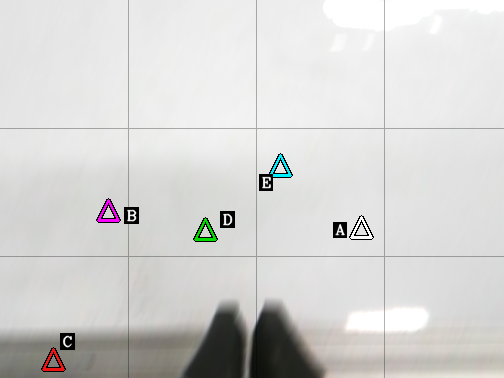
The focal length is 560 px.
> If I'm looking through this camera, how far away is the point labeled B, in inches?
In this image, the depth of the point labeled B is roughly 7.5 inches.
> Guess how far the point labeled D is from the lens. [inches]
The point labeled D appears at a camera distance of 7.3 inches.
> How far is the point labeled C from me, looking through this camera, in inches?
The distance between the lens and the point labeled C is 6.9 inches.
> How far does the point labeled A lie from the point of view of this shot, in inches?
The camera is separated from the point labeled A by 7.1 inches.
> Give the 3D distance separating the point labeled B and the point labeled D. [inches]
The point labeled B and the point labeled D are 1.3 inches apart.
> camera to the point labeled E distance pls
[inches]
By my estimate, the point labeled E is 7.3 inches from the camera.
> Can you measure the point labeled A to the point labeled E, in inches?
The estimated distance from the point labeled E to the point labeled A is 1.3 inches.
